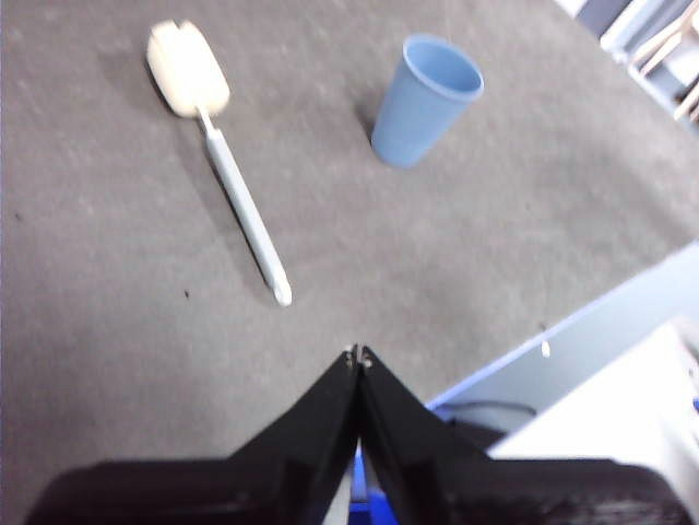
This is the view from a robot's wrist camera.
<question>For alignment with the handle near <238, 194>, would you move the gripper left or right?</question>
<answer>left</answer>
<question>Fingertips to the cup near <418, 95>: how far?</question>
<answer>roughly 37.2 cm</answer>
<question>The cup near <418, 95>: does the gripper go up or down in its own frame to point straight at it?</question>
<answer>up</answer>
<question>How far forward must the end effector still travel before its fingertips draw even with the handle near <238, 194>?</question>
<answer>roughly 28.3 cm</answer>
